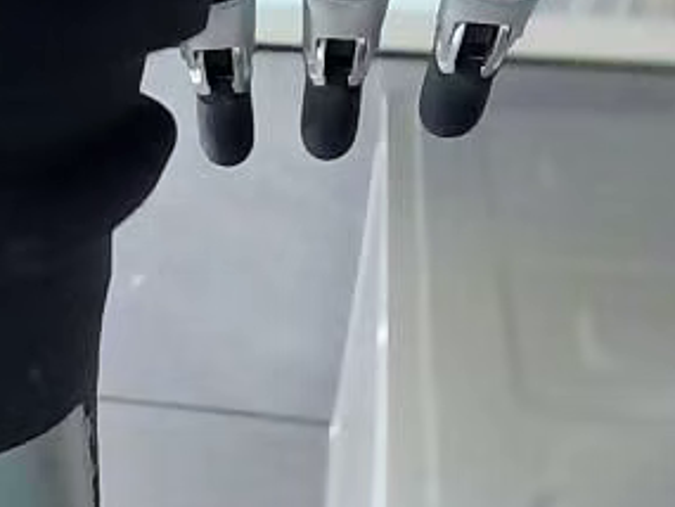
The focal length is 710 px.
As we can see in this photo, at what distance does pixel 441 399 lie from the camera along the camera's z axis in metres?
0.506

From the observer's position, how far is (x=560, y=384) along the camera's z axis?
0.529 metres

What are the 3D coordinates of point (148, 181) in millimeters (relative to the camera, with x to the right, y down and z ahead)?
(-18, -7, 68)

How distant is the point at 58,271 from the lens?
6.0cm

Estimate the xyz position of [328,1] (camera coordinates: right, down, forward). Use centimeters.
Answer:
(-0.3, -5.6, 16.2)

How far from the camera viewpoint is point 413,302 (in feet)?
1.887

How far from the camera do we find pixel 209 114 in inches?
7.09

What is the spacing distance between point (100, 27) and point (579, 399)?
51.6 cm

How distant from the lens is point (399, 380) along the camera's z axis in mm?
513

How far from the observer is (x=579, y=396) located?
1.711ft

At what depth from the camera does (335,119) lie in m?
0.189

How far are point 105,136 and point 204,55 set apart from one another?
105mm

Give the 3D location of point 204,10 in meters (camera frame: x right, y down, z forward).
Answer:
(-0.012, -0.023, 0.066)

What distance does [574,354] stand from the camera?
1.810 feet
